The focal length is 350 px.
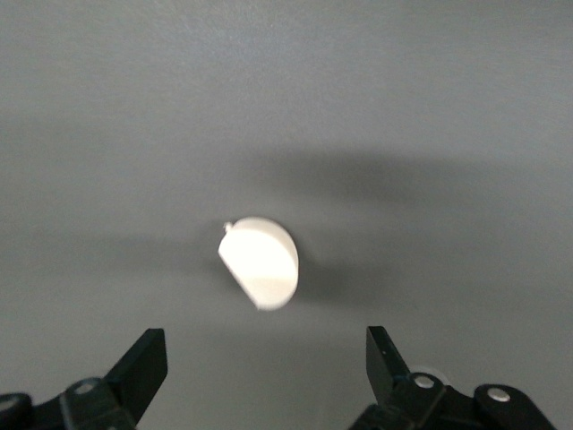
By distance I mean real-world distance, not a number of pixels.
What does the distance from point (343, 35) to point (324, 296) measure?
0.194 m

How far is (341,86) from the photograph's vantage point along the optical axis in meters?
0.232

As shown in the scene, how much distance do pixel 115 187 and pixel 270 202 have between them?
0.384ft

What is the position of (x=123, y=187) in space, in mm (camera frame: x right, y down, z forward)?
(-124, -23, 258)

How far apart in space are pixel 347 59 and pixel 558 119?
0.152 metres

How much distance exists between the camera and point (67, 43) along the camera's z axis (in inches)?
8.89

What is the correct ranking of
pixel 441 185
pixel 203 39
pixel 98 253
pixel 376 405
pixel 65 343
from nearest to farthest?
pixel 376 405 → pixel 203 39 → pixel 441 185 → pixel 98 253 → pixel 65 343

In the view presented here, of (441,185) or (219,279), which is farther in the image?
(219,279)

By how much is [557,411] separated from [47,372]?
0.477 m

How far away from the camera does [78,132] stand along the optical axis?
245 mm

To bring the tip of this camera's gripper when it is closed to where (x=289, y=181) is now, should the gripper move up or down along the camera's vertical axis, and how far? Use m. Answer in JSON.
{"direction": "up", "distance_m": 0.090}

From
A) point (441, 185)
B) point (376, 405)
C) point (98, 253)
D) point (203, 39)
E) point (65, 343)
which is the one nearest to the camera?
point (376, 405)

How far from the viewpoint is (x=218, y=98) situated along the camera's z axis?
9.30 inches

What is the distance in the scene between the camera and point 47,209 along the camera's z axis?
265 mm

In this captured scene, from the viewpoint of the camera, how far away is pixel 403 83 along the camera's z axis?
0.759ft

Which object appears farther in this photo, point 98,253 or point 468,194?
point 98,253

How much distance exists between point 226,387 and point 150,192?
19.3 cm

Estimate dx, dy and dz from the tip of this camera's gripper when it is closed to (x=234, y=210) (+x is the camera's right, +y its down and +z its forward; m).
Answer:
(-0.032, -0.069, 0.099)

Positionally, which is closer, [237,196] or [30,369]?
[237,196]

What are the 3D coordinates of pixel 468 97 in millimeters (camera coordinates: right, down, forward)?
(122, -82, 233)

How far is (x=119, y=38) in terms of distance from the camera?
0.736 feet

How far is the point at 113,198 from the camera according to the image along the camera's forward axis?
0.858 feet

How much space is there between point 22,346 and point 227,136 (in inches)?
10.58

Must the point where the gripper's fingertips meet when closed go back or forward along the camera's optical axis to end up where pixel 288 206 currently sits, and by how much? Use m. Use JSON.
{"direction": "forward", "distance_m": 0.098}

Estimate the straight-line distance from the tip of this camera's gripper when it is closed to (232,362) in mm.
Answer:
167

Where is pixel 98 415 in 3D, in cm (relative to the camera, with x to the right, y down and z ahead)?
(-5.0, 5.2, 9.0)

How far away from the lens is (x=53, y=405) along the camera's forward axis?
0.348ft
